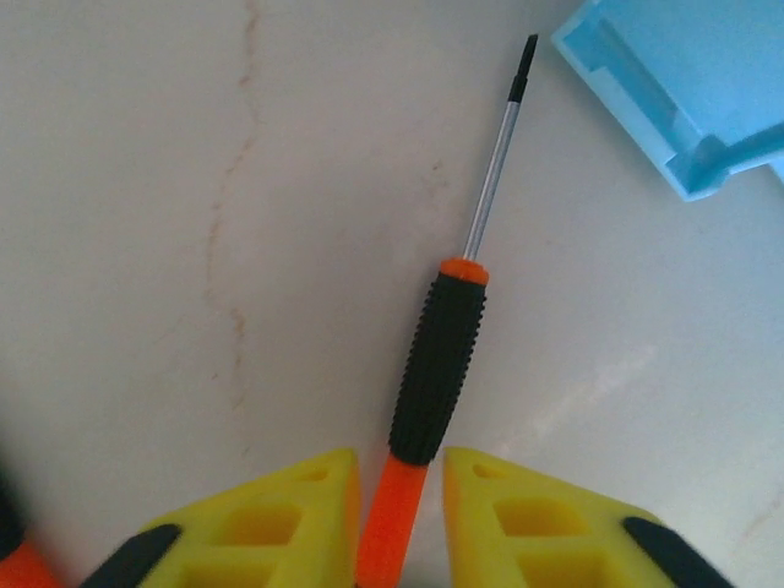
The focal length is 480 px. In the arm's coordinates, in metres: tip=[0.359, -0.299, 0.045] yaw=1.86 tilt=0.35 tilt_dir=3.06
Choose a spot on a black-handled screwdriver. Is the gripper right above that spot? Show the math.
Black-handled screwdriver: at (440, 369)
Spot straight below the gripper: (392, 441)
Gap right in the image ≈ 0.011 m
Gap up in the image ≈ 0.016 m
Image right, in the arm's axes = (cos(yaw), sin(yaw)) = (cos(1.86), sin(1.86)) = (-0.285, 0.958)
Image up, in the arm's axes = (-sin(yaw), cos(yaw)) = (-0.958, -0.285)
Move = gap right · image right + gap up · image up = 0.011 · (-0.285, 0.958) + 0.016 · (-0.958, -0.285) = (-0.018, 0.006) m
New position = tip + move = (0.359, -0.299) + (-0.018, 0.006) = (0.341, -0.293) m
Distance to move = √((-0.018)² + 0.006²) = 0.019 m
Lined up (within 0.02 m)? 0.019 < 0.02, so yes
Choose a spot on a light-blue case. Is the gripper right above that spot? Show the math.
Light-blue case: at (686, 87)
Spot straight below the gripper: (392, 441)
Gap right in the image ≈ 0.058 m
Gap up in the image ≈ 0.073 m
Image right, in the arm's axes = (cos(yaw), sin(yaw)) = (cos(1.86), sin(1.86)) = (-0.285, 0.958)
Image up, in the arm's axes = (-sin(yaw), cos(yaw)) = (-0.958, -0.285)
Move = gap right · image right + gap up · image up = 0.058 · (-0.285, 0.958) + 0.073 · (-0.958, -0.285) = (-0.086, 0.035) m
New position = tip + move = (0.359, -0.299) + (-0.086, 0.035) = (0.273, -0.264) m
Distance to move = √((-0.086)² + 0.035²) = 0.093 m
Lined up (within 0.02 m)? 0.093 ≥ 0.02, so no
